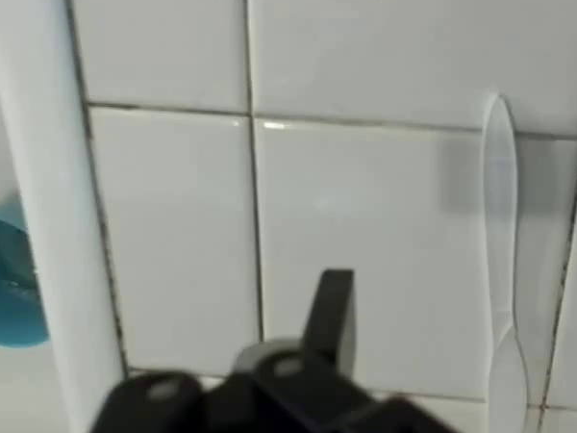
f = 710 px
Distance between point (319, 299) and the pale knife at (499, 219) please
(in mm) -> 120 mm
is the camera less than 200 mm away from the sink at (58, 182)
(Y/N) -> N
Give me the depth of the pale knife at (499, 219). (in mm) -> 240 mm
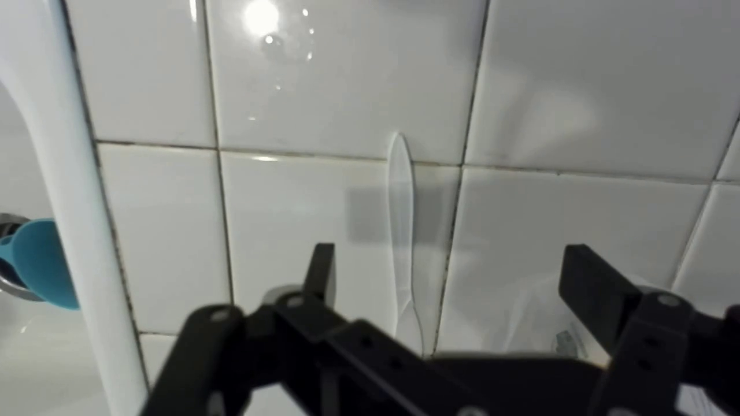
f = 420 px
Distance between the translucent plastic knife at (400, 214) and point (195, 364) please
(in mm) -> 131 mm
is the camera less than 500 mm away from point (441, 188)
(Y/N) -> Y
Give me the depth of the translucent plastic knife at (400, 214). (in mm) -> 207 mm
